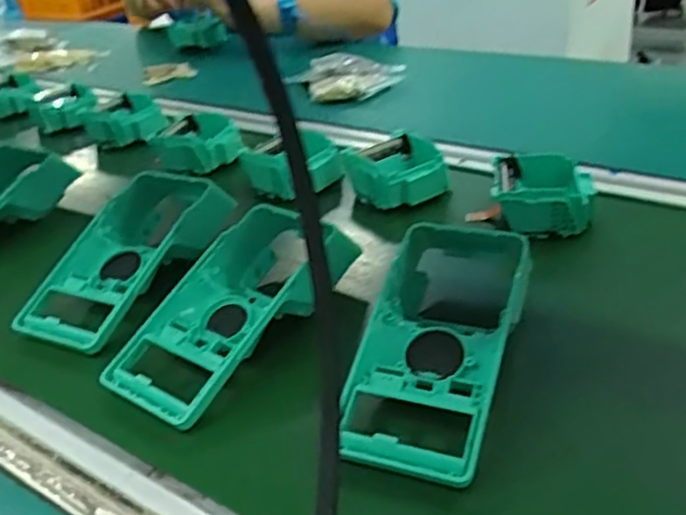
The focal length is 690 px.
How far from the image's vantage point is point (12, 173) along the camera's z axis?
66.8cm

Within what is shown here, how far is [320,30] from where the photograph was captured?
1023 mm

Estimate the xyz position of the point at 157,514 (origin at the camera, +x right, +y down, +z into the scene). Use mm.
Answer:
(-95, 131, 350)

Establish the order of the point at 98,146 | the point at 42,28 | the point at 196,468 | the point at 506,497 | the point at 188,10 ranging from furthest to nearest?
the point at 42,28 → the point at 188,10 → the point at 98,146 → the point at 196,468 → the point at 506,497

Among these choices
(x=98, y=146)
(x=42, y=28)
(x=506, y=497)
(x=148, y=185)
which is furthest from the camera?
(x=42, y=28)

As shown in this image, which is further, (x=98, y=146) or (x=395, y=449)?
(x=98, y=146)

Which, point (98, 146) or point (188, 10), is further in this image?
point (188, 10)

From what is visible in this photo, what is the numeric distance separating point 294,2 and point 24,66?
1.568 ft

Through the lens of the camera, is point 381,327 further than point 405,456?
Yes

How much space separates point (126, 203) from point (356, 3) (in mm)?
562

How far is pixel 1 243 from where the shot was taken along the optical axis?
61.1 cm

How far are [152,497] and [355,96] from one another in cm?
56.4

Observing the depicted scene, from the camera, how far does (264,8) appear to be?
3.239 ft

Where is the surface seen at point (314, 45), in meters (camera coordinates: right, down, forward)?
(-0.044, -0.325, 1.049)

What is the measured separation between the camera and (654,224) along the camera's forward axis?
1.751 feet

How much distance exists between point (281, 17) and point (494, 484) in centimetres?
81.3

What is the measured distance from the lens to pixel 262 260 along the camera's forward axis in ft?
1.75

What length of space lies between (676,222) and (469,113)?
0.37 metres

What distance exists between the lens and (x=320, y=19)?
3.300ft

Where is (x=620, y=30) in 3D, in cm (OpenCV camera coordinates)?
(66.8, -54.6, 164.8)

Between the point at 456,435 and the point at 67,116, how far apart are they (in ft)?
2.25

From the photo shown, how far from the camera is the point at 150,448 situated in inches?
15.79

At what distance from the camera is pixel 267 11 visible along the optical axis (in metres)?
0.99
